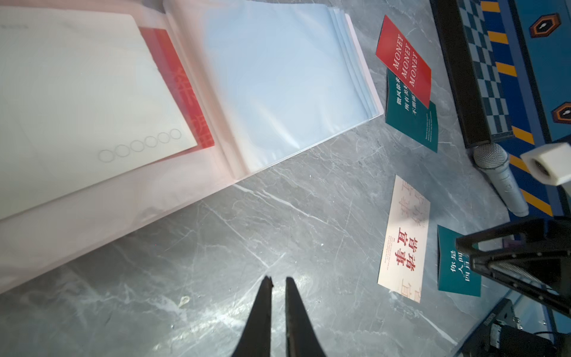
How much more forward travel do the fingers need to be level with the dark green card seen at (409, 117)? 0.267 meters
In this wrist-cam shot, is the dark green card seen at (409, 117) on the left or the right side of the fingers? Right
